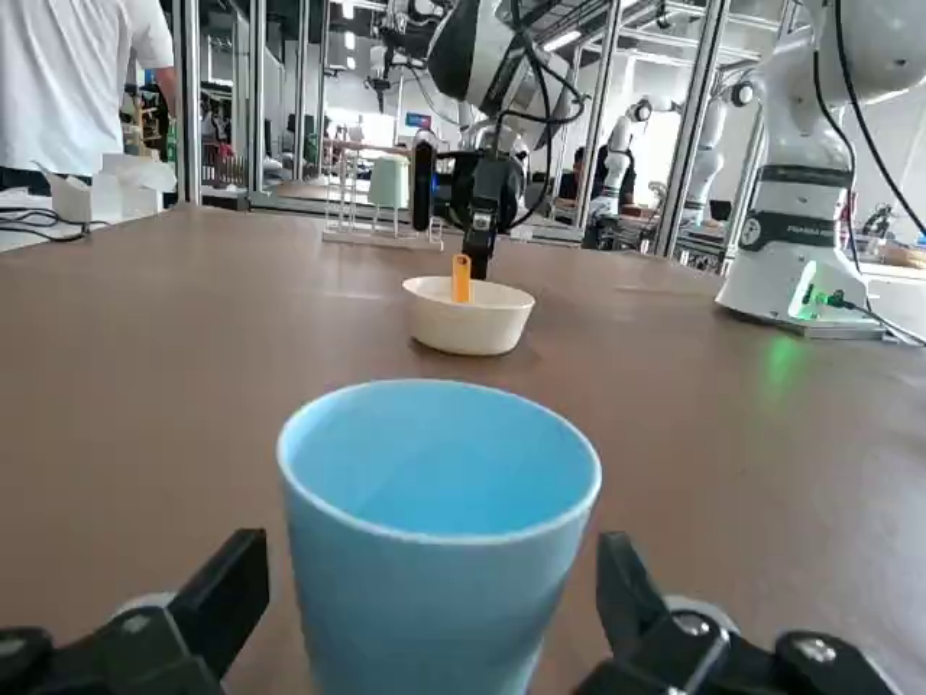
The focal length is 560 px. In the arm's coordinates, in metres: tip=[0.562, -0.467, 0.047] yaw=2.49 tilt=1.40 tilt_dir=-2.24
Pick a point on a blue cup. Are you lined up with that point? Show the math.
Blue cup: pixel (442, 495)
Spot straight below the gripper: (421, 678)
Gap right in the picture ~ 0.001 m
Gap up in the picture ~ 0.021 m
Picture right, in the arm's axes = (cos(yaw), sin(yaw)) = (cos(2.49), sin(2.49)) = (-0.795, 0.606)
Picture up, in the arm's axes = (-sin(yaw), cos(yaw)) = (-0.606, -0.795)
Move = gap right * picture right + gap up * picture up = 0.001 * (-0.795, 0.606) + 0.021 * (-0.606, -0.795) = (-0.014, -0.016) m
New position = tip + move = (0.562, -0.467) + (-0.014, -0.016) = (0.548, -0.483) m
Length of the move = sqrt((-0.014)**2 + (-0.016)**2) = 0.021 m
Lined up (within 0.02 m)? 0.021 >= 0.02, so no
